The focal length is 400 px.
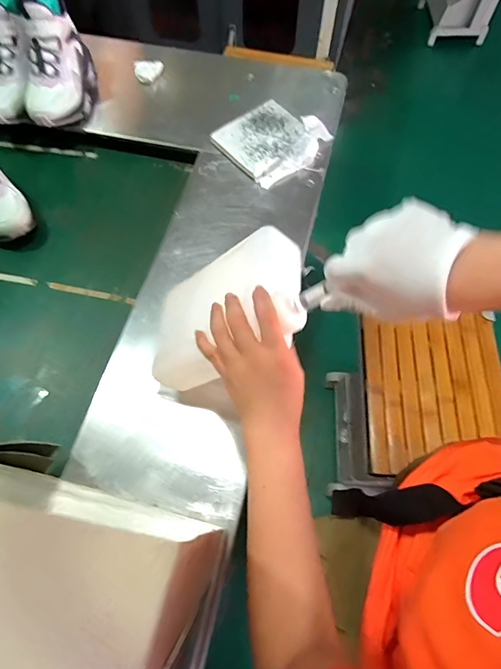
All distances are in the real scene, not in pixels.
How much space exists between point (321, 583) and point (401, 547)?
0.11 metres

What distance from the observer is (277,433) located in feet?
1.22

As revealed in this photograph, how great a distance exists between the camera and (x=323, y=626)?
0.29 m

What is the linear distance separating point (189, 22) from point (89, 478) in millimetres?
1884

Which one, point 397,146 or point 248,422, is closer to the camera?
point 248,422

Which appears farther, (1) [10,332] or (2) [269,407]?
(1) [10,332]

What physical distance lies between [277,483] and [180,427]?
0.20 m

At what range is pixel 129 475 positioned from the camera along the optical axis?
1.639ft

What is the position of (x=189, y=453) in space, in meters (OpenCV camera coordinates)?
(-0.079, 0.156, 0.511)

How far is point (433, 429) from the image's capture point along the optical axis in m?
0.80

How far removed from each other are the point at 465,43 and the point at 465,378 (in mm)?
2194

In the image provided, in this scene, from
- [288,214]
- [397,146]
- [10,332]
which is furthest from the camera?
[397,146]

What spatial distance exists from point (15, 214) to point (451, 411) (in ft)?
2.93

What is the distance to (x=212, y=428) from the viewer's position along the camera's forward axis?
516 millimetres

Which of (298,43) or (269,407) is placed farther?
(298,43)

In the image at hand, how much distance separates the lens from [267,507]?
1.124ft

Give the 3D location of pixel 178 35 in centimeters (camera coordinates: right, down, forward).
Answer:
(-30.8, -126.4, 170.8)

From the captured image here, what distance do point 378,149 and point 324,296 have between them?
70.82 inches

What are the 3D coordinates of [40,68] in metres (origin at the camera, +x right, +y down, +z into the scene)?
(-0.386, -0.487, 0.727)

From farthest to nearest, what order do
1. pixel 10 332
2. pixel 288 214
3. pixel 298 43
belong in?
pixel 298 43
pixel 288 214
pixel 10 332

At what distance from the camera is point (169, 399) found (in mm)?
533

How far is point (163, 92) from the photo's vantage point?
851 millimetres

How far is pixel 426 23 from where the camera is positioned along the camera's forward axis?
7.207ft
